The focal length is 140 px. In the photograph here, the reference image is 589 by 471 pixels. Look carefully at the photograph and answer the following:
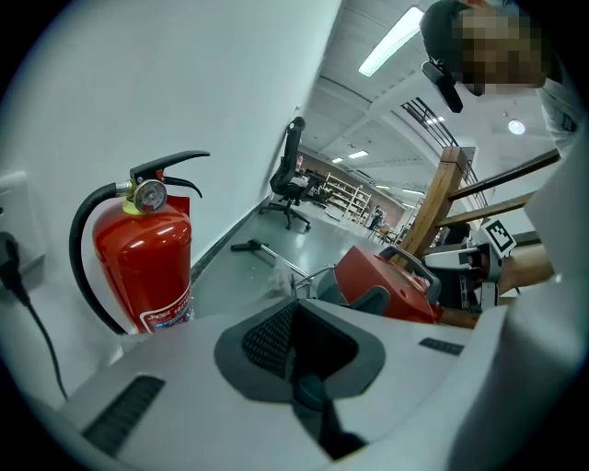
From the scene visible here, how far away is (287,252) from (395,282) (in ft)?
2.936

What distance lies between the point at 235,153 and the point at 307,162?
5.121 meters

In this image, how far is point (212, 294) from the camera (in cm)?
47.2

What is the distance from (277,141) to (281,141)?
22.4cm

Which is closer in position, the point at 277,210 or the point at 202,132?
the point at 202,132

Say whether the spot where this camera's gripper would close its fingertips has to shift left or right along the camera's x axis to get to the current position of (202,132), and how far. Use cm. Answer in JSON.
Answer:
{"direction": "left", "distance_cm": 22.3}

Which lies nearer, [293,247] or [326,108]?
[293,247]

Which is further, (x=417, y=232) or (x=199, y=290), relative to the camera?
(x=417, y=232)

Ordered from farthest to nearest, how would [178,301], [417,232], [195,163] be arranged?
[417,232] → [195,163] → [178,301]

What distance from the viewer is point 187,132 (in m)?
0.206

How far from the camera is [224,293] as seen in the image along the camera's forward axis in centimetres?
50.3

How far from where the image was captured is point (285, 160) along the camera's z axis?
1.365 meters

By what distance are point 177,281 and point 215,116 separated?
0.379 m

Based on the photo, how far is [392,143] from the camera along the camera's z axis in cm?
286.6

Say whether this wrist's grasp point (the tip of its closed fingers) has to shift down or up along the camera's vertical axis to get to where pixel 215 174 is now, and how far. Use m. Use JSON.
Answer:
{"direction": "up", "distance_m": 0.249}

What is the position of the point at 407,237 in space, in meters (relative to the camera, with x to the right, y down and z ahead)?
(0.844, 0.035, 0.869)

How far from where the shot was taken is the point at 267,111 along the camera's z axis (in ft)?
1.874

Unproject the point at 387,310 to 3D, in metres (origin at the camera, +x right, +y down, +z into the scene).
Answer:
(0.114, 0.094, 0.136)

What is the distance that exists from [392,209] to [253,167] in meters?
5.711

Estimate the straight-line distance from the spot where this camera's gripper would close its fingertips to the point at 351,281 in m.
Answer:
0.121

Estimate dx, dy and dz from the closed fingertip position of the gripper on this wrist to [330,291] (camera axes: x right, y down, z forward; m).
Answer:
(0.056, 0.047, 0.114)

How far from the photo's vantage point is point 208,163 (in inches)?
13.35

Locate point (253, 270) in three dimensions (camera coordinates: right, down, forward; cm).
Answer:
(-21.1, 19.9, 70.2)

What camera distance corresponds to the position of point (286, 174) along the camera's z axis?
4.402 ft

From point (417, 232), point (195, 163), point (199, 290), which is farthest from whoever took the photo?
point (417, 232)

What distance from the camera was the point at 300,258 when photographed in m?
1.025

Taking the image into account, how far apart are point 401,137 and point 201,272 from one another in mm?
3802
